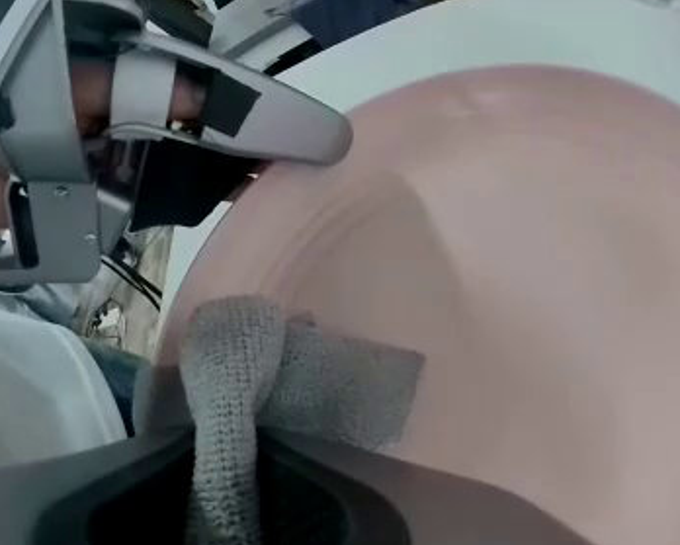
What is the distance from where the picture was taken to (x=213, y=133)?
9.9cm

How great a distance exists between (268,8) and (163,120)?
2.573 ft

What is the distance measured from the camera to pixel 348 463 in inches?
2.89

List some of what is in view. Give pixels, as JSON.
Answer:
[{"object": "plate", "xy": [581, 280]}, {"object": "grey knitted cloth", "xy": [258, 397]}]

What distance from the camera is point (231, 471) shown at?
0.232 feet

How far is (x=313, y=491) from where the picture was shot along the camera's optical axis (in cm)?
6.4

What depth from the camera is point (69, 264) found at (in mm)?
91

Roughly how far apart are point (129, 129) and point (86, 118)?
18mm

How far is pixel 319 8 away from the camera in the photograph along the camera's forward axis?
487 mm

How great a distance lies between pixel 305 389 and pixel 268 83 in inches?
4.76

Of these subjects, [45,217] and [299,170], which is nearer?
[45,217]

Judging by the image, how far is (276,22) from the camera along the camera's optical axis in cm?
49.4

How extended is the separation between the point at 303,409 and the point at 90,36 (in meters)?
0.160

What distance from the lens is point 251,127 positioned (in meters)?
0.105

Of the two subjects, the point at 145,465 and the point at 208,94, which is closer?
the point at 145,465

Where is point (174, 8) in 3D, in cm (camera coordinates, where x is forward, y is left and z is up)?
(68.3, 46.0, 90.2)

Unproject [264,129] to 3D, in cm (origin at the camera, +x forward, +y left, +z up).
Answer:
(10.8, 2.7, 5.7)
